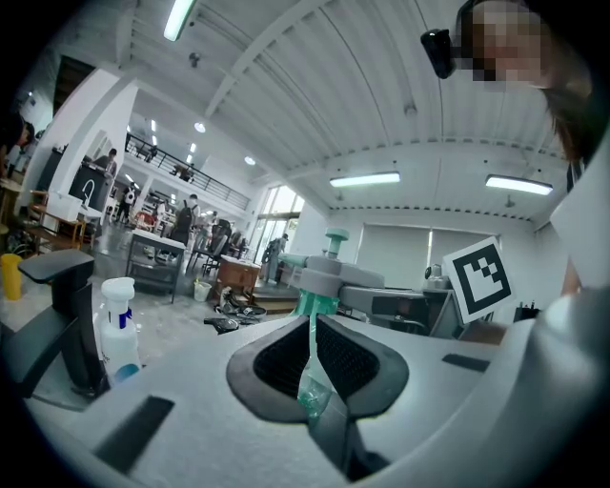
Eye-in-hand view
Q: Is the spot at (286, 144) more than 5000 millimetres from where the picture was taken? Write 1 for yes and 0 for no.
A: 0
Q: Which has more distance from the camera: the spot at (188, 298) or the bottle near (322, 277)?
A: The spot at (188, 298).
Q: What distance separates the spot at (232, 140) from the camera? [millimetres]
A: 1963 millimetres.
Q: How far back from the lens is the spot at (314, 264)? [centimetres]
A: 20.4 centimetres.
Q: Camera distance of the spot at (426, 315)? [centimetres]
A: 10.9 centimetres.
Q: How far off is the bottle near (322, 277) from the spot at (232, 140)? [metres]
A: 2.835 metres.
